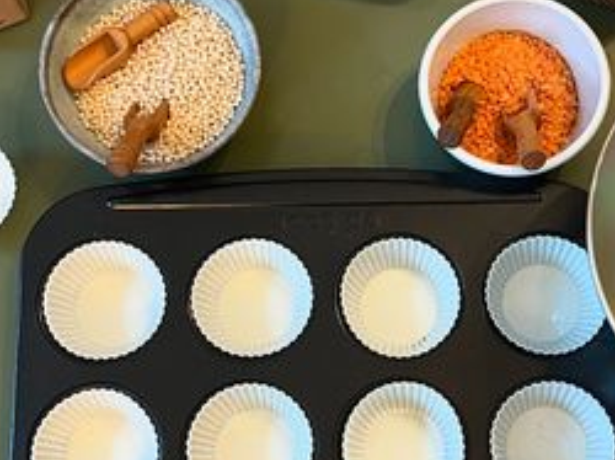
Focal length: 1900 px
Question: I'd like the distance from the camera to the grey ceramic bowl at [99, 6]. (in inches) Just the number.
Answer: 42

Question: Checking: how far is the small white bowl at [542, 28] from my camera right now? (in inches) Just the number.
Answer: 41

Question: What's the distance from my viewpoint to point [239, 394]? (in inches) Just the number.
Answer: 41

Question: Work out how far point [178, 72] is from the camera's viewpoint. (in inches) Just the number.
Answer: 42

